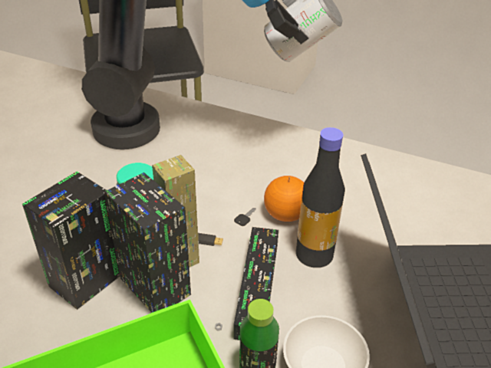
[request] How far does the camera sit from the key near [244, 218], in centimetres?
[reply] Around 95 centimeters.
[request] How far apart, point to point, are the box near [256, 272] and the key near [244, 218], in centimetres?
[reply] Around 15 centimeters.
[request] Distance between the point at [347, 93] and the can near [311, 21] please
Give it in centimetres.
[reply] Around 209 centimeters.
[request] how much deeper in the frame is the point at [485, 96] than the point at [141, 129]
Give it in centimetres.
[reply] Around 183 centimeters.
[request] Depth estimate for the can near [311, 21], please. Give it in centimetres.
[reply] Around 88 centimeters.
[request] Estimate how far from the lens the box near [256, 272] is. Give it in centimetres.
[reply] Around 81 centimeters.
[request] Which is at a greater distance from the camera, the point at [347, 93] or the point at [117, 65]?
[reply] The point at [347, 93].
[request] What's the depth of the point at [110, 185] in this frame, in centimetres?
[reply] Around 101 centimeters.
